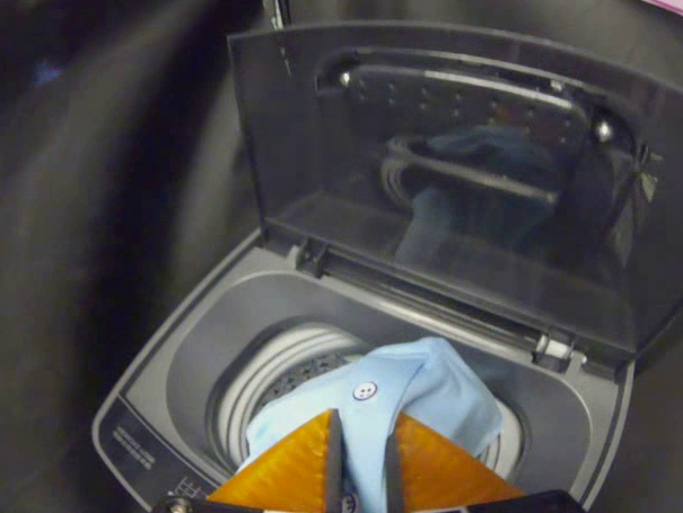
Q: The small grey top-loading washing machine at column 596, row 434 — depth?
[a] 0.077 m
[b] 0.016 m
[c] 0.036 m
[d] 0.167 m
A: d
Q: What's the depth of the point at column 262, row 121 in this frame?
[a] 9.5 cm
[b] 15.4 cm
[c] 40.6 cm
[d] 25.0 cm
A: d
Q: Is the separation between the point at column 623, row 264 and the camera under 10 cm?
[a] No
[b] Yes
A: a
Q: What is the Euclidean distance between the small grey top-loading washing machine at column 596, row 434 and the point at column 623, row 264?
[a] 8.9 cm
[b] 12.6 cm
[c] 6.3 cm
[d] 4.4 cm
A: b
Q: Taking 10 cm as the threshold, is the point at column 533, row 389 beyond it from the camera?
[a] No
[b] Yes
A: b
